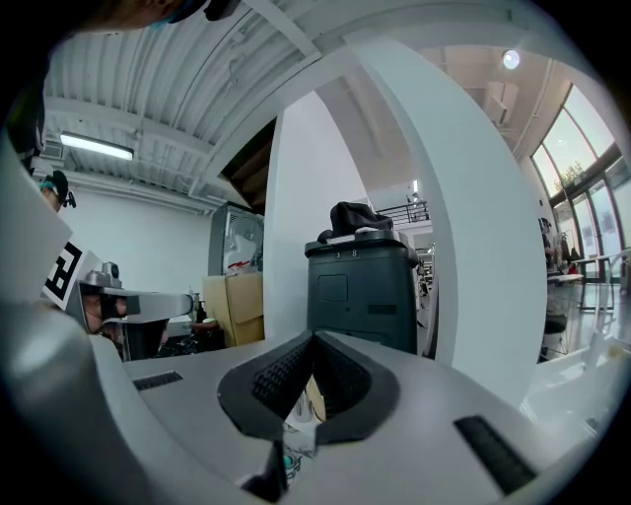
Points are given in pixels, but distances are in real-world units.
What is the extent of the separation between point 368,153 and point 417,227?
3.12 meters

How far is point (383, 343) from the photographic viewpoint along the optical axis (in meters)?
0.53

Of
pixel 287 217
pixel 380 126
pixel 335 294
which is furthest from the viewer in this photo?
pixel 380 126

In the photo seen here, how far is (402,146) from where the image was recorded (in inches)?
151.01

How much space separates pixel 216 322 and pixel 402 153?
6.20m

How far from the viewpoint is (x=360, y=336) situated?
0.58 meters

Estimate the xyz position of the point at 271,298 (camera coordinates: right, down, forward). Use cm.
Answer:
(-25.0, 23.9, 79.8)

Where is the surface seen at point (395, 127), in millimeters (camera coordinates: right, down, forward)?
(2378, -3830, 3332)

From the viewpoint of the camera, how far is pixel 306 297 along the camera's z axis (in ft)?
3.31

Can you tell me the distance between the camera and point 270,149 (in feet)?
5.00

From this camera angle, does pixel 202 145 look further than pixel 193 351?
Yes

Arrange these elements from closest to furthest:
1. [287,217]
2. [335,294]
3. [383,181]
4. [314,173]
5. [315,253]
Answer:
[335,294] < [315,253] < [287,217] < [314,173] < [383,181]

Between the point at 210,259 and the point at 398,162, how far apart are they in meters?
6.06

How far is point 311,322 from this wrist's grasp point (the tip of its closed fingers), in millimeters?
701

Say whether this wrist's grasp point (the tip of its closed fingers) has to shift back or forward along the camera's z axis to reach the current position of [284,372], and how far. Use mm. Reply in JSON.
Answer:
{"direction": "back", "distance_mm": 34}

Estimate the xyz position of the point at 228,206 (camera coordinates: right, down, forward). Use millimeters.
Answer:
(-960, -534, 1447)

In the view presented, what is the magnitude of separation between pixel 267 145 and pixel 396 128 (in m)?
4.36

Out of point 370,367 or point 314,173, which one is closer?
point 370,367

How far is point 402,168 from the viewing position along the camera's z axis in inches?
178.78

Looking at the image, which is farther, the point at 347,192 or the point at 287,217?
the point at 347,192

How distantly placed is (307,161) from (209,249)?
1.51 m

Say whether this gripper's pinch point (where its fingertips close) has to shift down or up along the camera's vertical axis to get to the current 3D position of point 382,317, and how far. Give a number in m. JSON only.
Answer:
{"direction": "down", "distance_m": 0.197}

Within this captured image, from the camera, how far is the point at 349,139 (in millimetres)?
3869

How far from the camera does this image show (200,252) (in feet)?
8.56

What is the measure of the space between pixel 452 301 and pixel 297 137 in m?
1.52

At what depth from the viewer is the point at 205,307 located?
893 millimetres

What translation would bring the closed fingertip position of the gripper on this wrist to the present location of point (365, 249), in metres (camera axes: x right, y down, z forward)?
(0.217, -0.081, 0.515)
